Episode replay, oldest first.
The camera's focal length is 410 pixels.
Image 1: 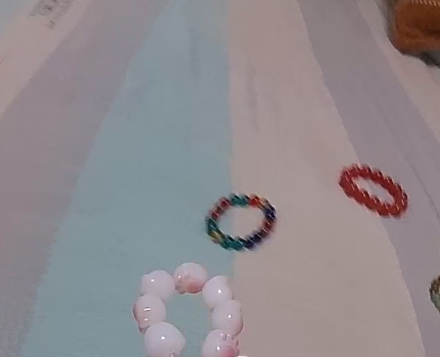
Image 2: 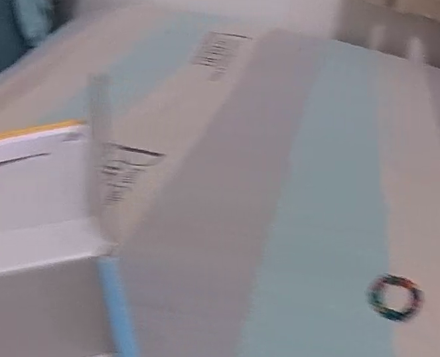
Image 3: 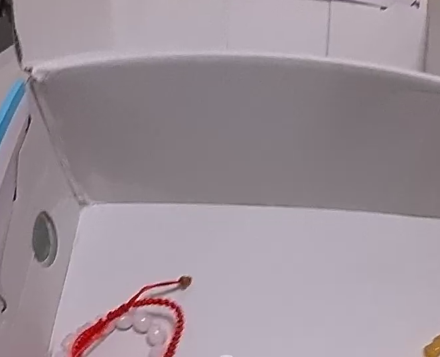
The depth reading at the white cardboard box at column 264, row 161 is 26 cm.
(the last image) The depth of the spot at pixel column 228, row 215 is 29 cm.
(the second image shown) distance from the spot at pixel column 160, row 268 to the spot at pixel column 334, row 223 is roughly 23 cm
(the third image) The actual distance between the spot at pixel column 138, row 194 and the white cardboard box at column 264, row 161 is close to 9 cm.
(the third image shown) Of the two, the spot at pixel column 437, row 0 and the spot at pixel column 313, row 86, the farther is the spot at pixel column 437, row 0.
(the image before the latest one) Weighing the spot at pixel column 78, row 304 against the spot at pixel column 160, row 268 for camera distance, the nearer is the spot at pixel column 78, row 304.
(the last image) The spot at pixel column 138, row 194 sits 29 cm from the camera.
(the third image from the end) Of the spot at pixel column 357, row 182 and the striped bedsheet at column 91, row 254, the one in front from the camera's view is the striped bedsheet at column 91, row 254.
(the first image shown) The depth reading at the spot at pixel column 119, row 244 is 33 cm.
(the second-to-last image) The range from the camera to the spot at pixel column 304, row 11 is 114 cm.
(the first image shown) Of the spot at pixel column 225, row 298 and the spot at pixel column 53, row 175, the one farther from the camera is the spot at pixel column 53, row 175.
